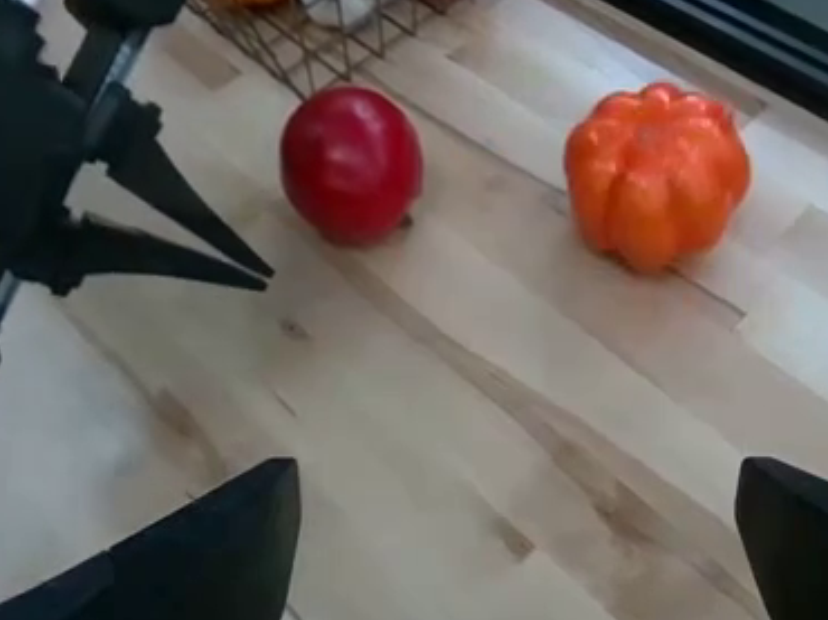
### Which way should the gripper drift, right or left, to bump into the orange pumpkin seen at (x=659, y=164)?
right

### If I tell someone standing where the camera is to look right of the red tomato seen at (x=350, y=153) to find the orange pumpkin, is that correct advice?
yes

